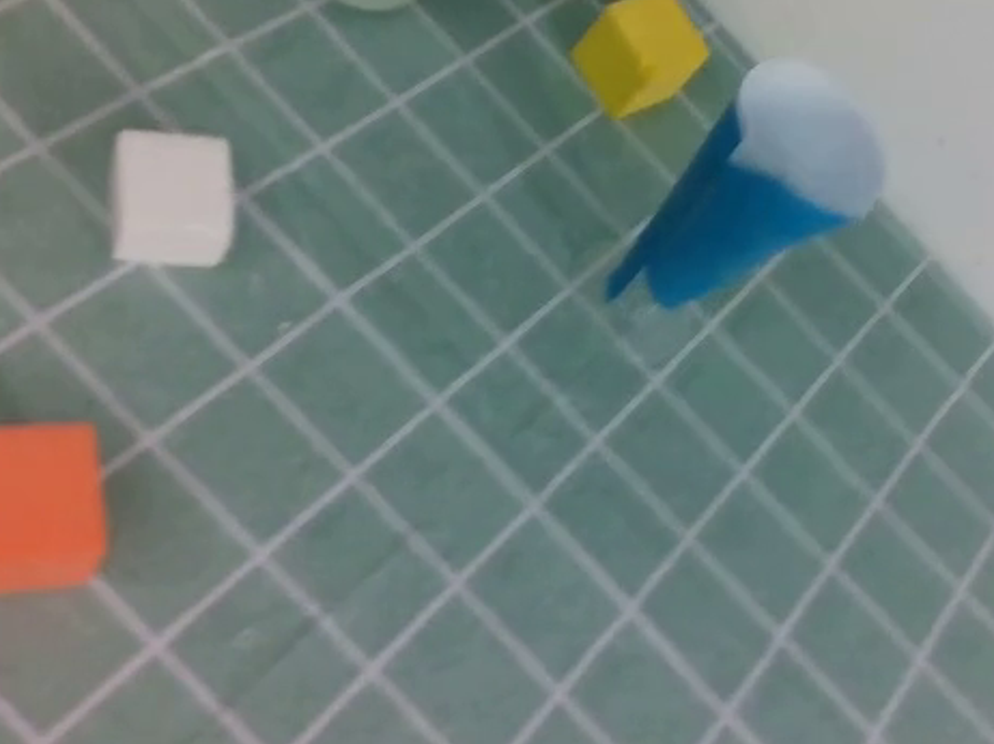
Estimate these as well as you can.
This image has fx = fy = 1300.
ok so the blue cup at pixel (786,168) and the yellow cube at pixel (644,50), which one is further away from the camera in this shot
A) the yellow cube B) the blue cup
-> A
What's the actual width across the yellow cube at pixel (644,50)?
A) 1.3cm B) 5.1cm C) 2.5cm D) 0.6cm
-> B
